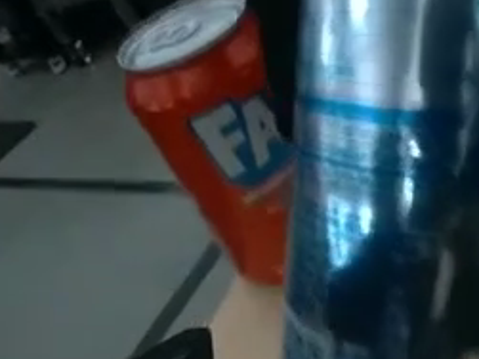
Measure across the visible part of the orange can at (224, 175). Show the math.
Physical size ≈ 12.3 cm
Edge pixels: (176, 4), (253, 279)
Size in the image = √((253 − 176)² + (279 − 4)²) = 286 px
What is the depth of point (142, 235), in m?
2.191
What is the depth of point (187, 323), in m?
1.802
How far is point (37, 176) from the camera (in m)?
2.782
